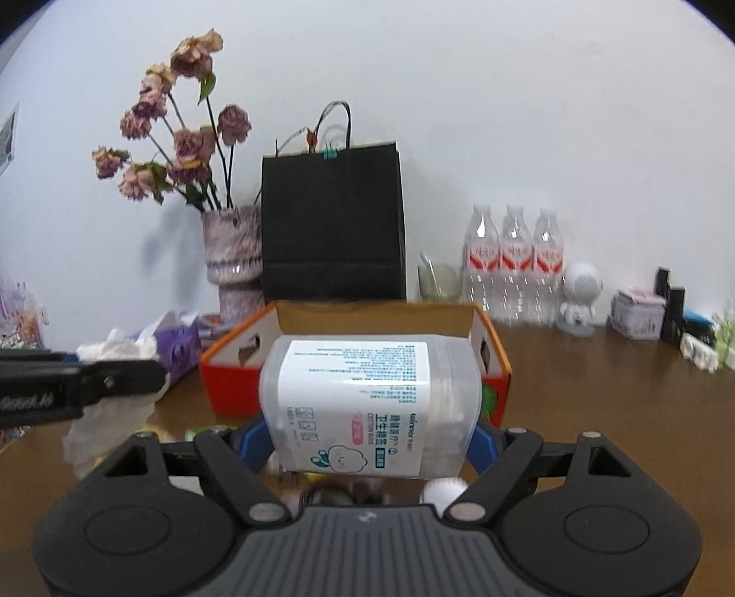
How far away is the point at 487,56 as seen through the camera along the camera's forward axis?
1.570ft

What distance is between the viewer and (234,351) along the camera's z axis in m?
0.425

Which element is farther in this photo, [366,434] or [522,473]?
[366,434]

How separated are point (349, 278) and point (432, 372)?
1.602 ft

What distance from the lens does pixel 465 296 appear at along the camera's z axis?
0.623m

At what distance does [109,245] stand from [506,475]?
1.177 m

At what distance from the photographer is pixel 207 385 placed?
1.183 feet

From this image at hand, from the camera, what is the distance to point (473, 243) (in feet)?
1.907

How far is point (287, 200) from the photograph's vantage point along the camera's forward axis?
56.3cm

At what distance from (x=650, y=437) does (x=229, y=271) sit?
2.367 ft

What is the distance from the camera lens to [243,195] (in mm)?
686

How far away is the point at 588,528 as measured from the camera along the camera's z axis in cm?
4.4

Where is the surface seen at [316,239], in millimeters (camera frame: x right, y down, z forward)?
(-91, -158, 576)

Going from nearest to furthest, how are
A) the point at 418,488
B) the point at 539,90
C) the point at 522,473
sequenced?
the point at 522,473 → the point at 418,488 → the point at 539,90

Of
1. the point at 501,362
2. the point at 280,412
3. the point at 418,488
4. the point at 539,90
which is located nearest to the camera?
the point at 280,412

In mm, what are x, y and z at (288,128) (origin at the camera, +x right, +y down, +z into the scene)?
(-169, -426, 615)

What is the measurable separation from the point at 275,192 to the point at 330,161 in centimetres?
11.4

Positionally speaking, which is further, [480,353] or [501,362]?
[480,353]

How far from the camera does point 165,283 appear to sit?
2.683 ft

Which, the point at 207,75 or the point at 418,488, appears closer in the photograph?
the point at 418,488

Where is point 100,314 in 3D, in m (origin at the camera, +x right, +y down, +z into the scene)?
(-0.945, -0.058, 0.932)

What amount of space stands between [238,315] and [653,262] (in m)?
0.900

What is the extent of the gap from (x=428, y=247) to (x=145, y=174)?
568 millimetres
